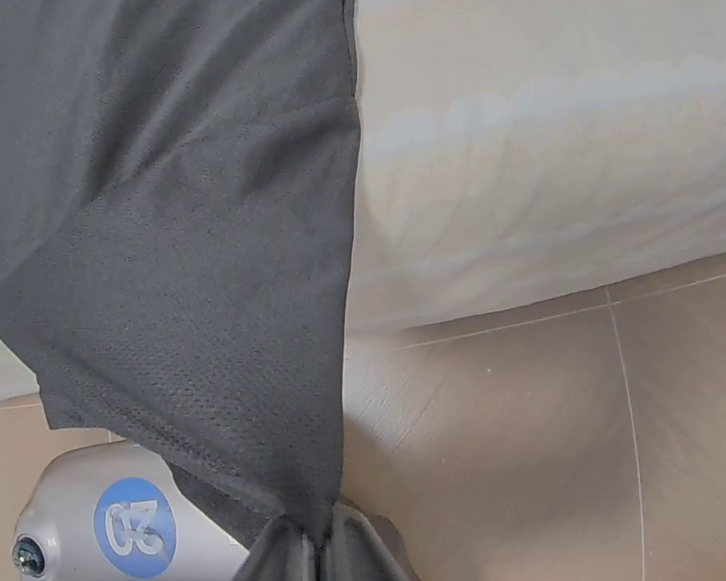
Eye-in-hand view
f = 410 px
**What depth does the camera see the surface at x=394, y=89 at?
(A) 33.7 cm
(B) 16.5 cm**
(B) 16.5 cm

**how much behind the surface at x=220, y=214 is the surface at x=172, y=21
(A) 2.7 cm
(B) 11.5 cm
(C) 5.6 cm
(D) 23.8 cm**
(A) 2.7 cm

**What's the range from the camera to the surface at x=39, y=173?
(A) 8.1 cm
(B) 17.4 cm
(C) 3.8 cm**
(B) 17.4 cm

